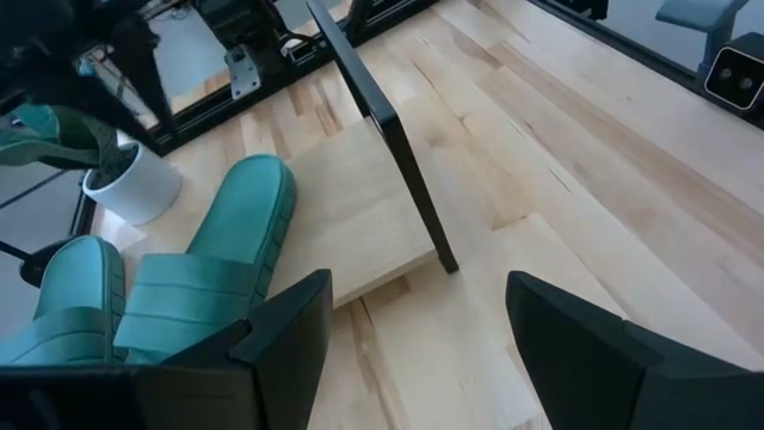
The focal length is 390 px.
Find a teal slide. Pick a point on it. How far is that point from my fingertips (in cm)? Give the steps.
Where the fingertips would meet: at (421, 287), depth: about 11.0 cm
Teal slide: at (197, 287), depth: about 31.1 cm
Forward = object depth - fingertip depth = 31.1 - 11.0 = 20.1 cm
Right of the fingertips: about -16.2 cm
Down from the fingertips: about 3.5 cm
Total distance = sqrt(forward^2 + right^2 + down^2) = sqrt(20.1^2 + (-16.2)^2 + 3.5^2) = 26.1 cm
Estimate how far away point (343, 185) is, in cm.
40.1
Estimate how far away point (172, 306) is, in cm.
30.1
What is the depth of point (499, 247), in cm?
36.2
